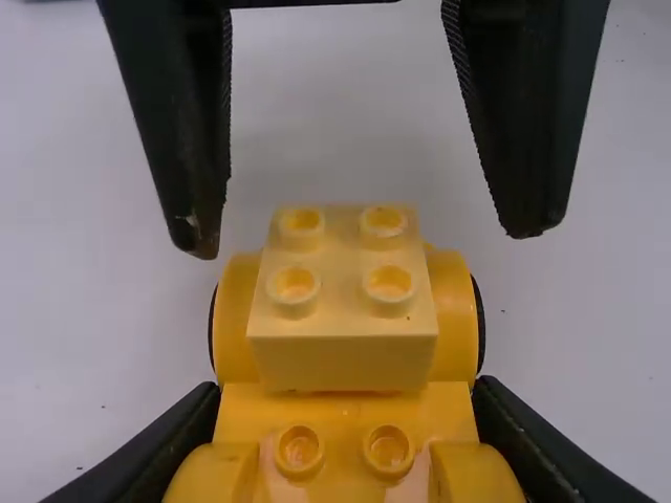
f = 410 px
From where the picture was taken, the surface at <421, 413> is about 81 mm away.
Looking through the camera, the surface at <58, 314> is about 125 mm away.
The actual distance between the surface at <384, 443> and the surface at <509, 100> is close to 67 mm.
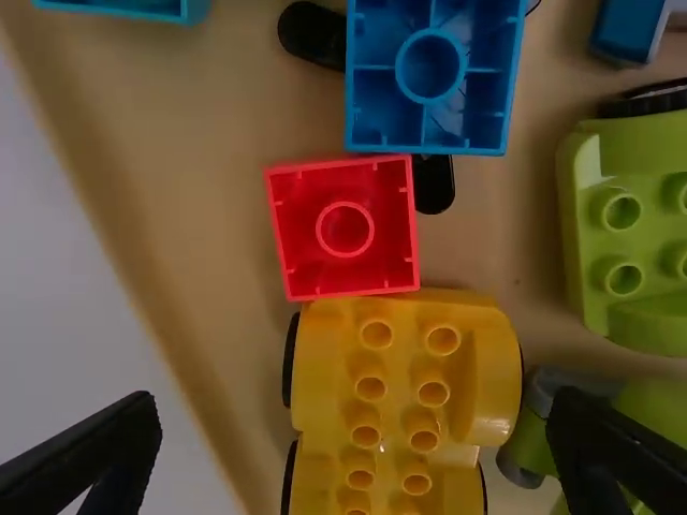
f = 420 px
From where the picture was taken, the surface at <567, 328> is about 128 mm away.
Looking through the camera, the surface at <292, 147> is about 114 mm away.
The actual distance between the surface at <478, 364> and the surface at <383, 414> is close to 31 mm.
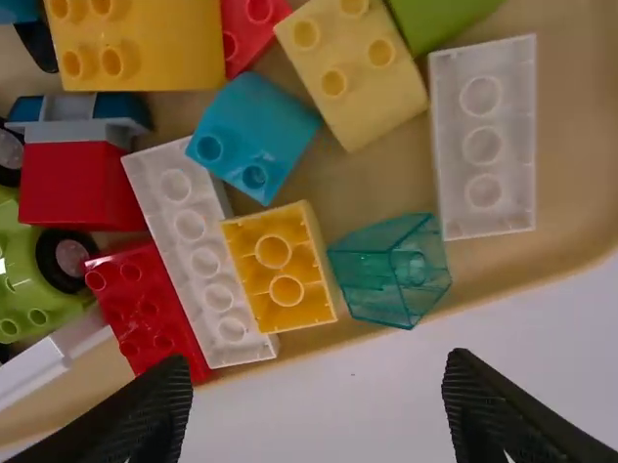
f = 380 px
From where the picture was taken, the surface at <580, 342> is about 160 mm away.
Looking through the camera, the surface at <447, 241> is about 151 mm away.
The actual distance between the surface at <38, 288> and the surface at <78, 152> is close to 54 mm.
